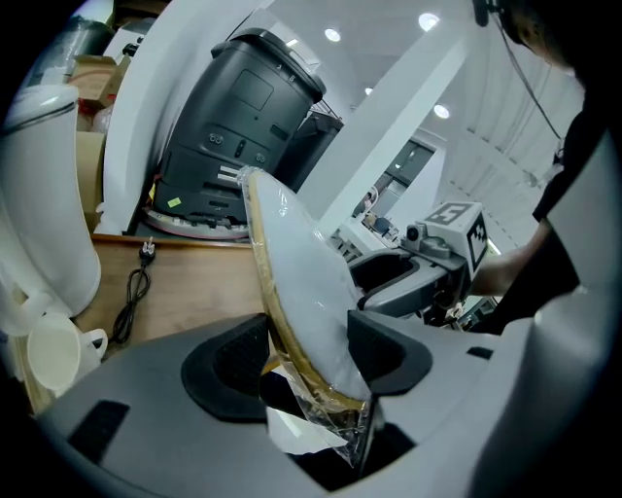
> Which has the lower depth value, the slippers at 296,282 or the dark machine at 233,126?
slippers
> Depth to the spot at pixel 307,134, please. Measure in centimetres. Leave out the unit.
90.4
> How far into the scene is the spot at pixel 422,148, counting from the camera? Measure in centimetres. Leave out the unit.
444.4
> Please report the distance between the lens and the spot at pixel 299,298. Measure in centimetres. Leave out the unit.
9.4
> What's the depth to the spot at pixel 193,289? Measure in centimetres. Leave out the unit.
22.8
